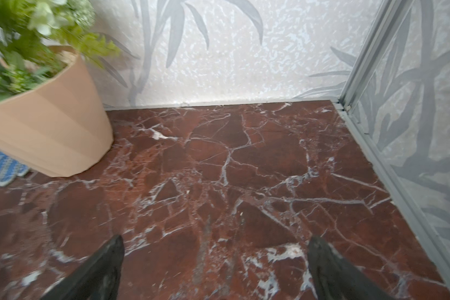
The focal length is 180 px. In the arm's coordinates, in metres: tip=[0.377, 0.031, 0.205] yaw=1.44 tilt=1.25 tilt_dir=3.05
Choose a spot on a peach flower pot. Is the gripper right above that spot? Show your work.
Peach flower pot: at (43, 132)
Spot straight below the gripper: (229, 297)
Gap right in the picture ≈ -0.278 m
Gap up in the picture ≈ 0.174 m
Picture right, in the arm's axes = (cos(yaw), sin(yaw)) = (cos(1.44), sin(1.44)) = (0.130, 0.991)
Picture up, in the arm's axes = (-sin(yaw), cos(yaw)) = (-0.991, 0.130)
Move = gap right · picture right + gap up · picture up = -0.278 · (0.130, 0.991) + 0.174 · (-0.991, 0.130) = (-0.209, -0.253) m
Goal = tip + move = (0.377, 0.031) + (-0.209, -0.253) = (0.168, -0.222) m
Length of the move = √((-0.209)² + (-0.253)²) = 0.328 m
Lined up (within 0.02 m)? 0.328 ≥ 0.02, so no
